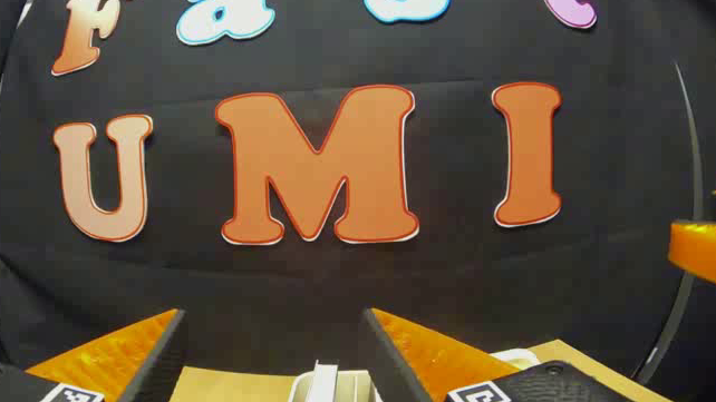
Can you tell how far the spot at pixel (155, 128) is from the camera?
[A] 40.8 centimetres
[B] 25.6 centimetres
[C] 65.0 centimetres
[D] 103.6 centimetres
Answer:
[C]
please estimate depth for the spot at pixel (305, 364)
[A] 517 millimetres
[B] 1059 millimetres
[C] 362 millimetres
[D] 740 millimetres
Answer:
[D]
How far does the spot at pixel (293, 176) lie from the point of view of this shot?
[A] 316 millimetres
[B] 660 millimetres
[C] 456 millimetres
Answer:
[B]
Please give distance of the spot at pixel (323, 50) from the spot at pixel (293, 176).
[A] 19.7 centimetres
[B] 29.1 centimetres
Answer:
[B]
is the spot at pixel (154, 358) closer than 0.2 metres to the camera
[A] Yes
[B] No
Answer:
[A]
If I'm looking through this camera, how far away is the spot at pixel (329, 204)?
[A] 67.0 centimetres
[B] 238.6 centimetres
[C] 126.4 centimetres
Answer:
[A]
